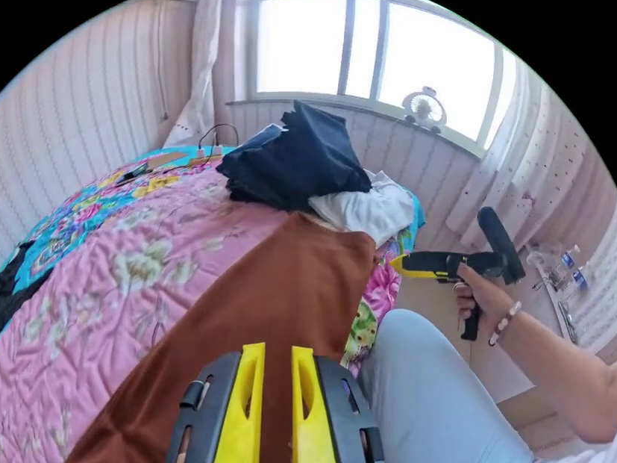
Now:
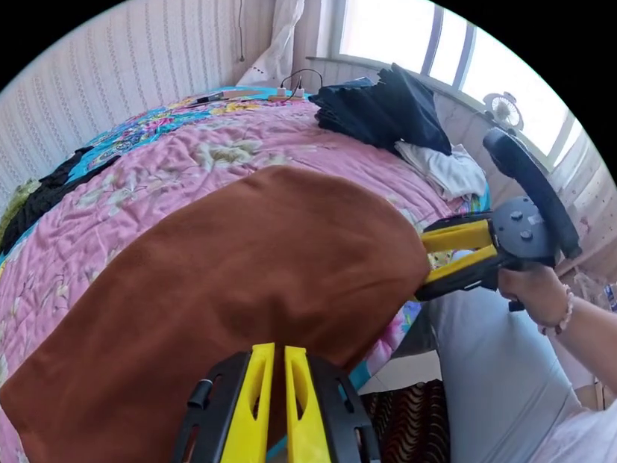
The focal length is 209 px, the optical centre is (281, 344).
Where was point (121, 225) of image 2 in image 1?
[63, 375]
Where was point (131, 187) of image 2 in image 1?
[64, 321]
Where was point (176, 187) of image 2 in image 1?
[99, 324]
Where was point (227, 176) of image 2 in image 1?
[140, 306]
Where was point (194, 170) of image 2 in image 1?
[113, 296]
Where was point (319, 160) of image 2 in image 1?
[224, 261]
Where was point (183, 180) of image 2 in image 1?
[104, 313]
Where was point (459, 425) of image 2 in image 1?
out of view
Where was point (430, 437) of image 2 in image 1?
out of view
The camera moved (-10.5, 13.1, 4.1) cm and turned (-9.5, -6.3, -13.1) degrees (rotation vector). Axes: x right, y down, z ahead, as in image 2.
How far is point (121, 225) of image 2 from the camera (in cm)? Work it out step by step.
In image 1: (63, 375)
Lens distortion: too large to triangulate
Depth ≈ 27.4 cm
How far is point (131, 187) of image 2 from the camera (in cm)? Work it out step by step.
In image 1: (64, 321)
Lens distortion: too large to triangulate
Depth ≈ 31.8 cm
